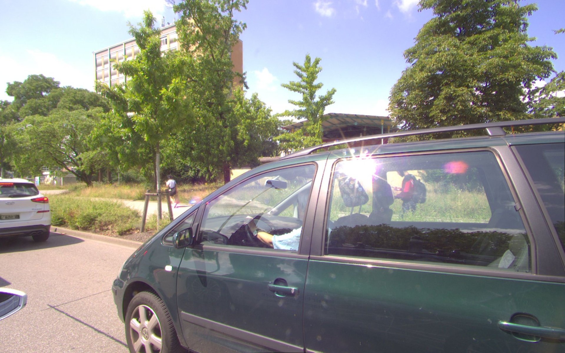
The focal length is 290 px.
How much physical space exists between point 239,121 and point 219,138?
73.3 inches

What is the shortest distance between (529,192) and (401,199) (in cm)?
50

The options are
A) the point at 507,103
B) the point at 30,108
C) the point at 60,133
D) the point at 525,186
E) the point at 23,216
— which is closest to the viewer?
the point at 525,186

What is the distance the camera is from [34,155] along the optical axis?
24.9m

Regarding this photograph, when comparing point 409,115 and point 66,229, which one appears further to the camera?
point 409,115

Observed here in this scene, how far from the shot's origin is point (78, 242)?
7528mm

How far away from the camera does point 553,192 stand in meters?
1.11

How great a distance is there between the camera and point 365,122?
4566 cm

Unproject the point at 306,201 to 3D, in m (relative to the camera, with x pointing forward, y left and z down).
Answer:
(2.01, -0.17, 0.13)

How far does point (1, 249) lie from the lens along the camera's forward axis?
22.0ft

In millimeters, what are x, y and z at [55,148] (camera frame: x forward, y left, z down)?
(27146, 21371, -3059)

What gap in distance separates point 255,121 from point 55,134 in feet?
77.4

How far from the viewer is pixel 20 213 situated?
6841 mm

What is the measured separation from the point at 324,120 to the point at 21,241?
13565 mm

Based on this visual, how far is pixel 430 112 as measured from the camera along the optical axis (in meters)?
13.4

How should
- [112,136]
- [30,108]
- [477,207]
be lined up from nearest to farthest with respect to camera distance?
[477,207]
[112,136]
[30,108]

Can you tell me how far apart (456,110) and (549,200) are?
13.2m

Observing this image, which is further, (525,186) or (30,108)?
(30,108)

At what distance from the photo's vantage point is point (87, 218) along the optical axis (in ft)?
29.8

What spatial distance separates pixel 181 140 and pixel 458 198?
2066 centimetres

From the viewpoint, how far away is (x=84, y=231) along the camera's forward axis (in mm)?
8421

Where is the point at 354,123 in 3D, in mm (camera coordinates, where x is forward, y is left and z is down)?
(47707, -11784, -9241)

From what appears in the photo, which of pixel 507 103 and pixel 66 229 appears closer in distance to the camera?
pixel 66 229
